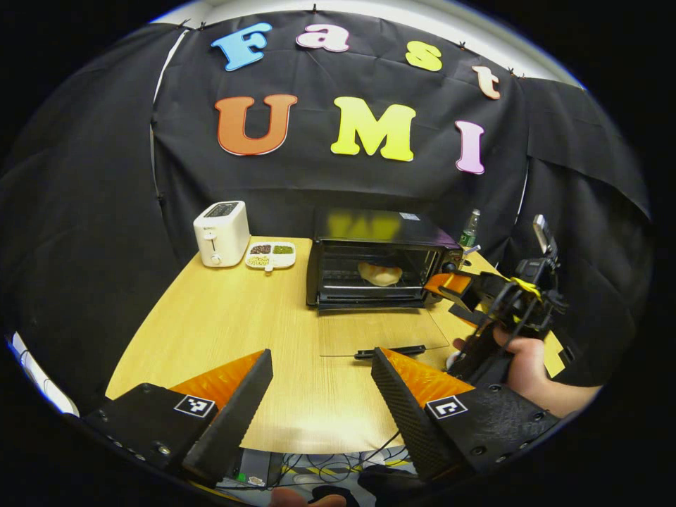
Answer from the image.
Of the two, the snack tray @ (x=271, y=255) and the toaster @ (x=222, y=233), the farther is the snack tray.
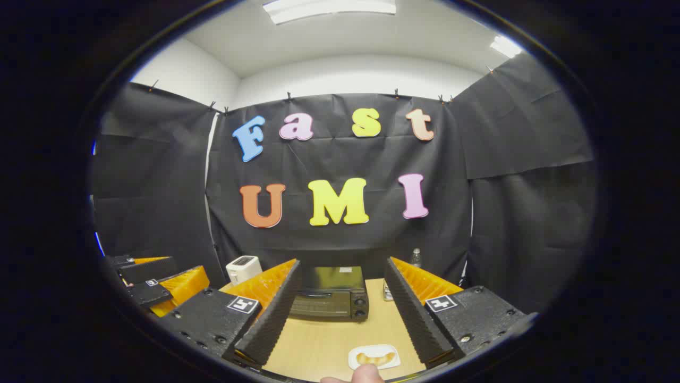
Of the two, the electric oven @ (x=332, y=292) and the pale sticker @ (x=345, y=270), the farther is the pale sticker.
